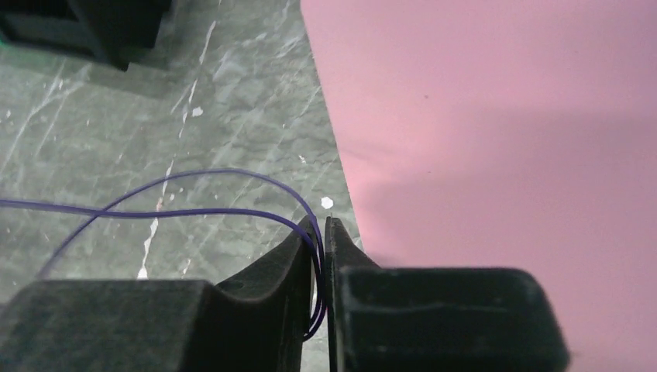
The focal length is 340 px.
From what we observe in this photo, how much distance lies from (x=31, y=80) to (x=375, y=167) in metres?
0.313

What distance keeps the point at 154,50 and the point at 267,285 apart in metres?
0.239

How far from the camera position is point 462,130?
0.170m

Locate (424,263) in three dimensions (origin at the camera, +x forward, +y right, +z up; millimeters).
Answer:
(171, 46, -40)

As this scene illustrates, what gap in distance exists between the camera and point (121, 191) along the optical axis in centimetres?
24.3

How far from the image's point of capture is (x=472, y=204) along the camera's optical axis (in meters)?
0.166

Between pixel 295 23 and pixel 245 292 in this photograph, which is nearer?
pixel 245 292

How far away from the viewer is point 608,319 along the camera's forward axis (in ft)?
0.474

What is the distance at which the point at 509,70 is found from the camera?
0.165 meters

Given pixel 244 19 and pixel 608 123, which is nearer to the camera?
pixel 608 123

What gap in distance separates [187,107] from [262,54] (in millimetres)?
64

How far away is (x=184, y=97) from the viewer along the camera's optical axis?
0.760 feet

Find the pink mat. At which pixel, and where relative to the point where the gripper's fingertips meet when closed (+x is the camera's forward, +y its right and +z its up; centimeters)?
[496, 132], offset (1.6, 8.6, 4.4)

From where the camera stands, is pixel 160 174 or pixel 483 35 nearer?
pixel 483 35

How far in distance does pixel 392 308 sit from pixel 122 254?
0.262m

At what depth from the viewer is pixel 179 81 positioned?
234 mm

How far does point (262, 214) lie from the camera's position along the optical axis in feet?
0.671

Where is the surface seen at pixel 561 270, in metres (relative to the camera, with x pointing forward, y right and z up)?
(0.152, 0.103, -0.039)
